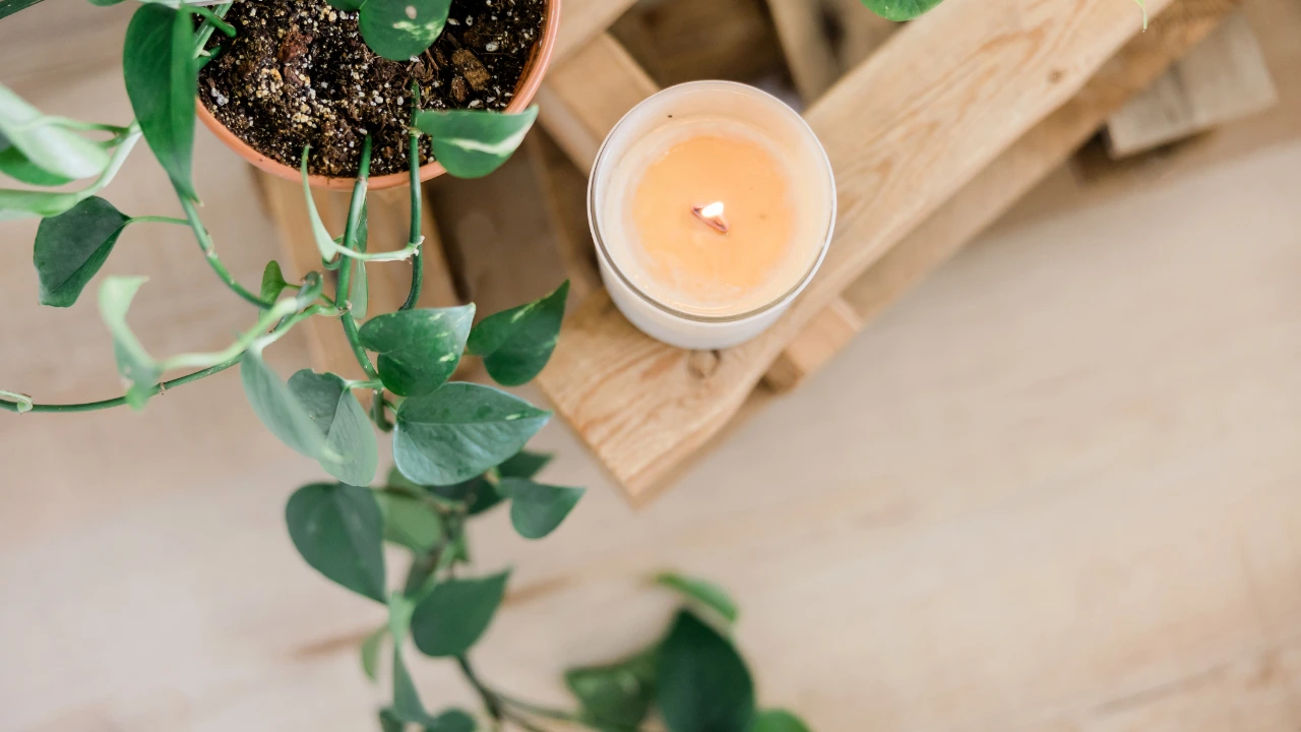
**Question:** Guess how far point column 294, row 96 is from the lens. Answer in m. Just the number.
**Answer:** 0.33

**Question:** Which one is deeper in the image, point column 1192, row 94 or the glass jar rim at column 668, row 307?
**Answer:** point column 1192, row 94

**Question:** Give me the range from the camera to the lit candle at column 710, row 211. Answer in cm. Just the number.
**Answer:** 37

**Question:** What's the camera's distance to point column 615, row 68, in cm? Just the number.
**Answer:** 39

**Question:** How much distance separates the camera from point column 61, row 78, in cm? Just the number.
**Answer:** 50

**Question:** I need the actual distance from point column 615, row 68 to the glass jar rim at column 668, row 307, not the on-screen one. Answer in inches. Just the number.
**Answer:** 4

